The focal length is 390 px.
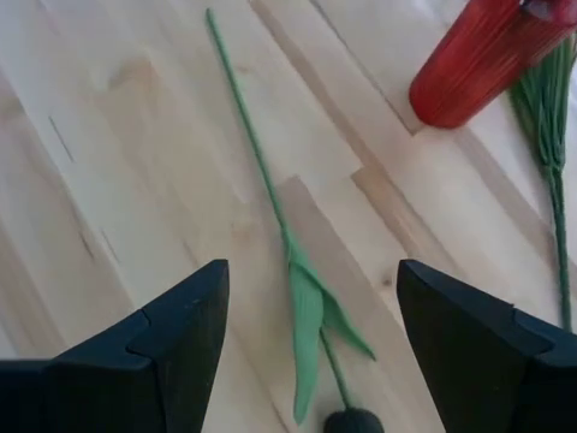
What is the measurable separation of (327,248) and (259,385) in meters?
0.10

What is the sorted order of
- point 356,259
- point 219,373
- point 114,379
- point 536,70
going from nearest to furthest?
point 114,379, point 219,373, point 356,259, point 536,70

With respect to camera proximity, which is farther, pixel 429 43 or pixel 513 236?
pixel 429 43

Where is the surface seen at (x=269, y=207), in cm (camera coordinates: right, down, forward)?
(-1.3, -0.6, 26.3)

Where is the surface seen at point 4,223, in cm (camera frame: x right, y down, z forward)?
(-17.9, 0.4, 24.4)

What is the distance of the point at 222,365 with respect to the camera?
238mm

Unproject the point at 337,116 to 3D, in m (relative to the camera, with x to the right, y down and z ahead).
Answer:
(0.035, -0.072, 0.282)

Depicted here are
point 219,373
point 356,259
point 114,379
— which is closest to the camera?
point 114,379

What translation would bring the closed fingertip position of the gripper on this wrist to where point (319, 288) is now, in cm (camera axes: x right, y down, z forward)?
(0.9, 2.6, 13.2)

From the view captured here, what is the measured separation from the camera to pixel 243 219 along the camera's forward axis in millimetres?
259

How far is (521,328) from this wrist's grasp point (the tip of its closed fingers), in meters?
0.05

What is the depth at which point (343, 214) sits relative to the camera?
0.873ft

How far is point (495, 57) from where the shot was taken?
0.695 ft

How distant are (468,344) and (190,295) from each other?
56 mm

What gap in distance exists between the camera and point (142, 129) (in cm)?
26.7

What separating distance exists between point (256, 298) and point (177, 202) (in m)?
0.08

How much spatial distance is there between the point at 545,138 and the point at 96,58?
0.33 metres

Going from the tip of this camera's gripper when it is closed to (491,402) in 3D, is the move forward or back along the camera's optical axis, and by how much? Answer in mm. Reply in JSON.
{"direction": "back", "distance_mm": 40}

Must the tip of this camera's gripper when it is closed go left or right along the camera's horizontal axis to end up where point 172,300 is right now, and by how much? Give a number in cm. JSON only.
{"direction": "left", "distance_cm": 3.3}

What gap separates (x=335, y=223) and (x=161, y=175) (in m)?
0.12

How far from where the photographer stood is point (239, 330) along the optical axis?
243 mm

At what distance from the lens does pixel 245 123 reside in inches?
10.78

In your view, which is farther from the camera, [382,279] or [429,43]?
[429,43]

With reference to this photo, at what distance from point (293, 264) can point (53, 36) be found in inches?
9.27

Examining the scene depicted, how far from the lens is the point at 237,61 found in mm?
285

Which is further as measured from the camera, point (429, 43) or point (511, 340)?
point (429, 43)

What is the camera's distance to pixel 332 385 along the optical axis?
0.788 ft
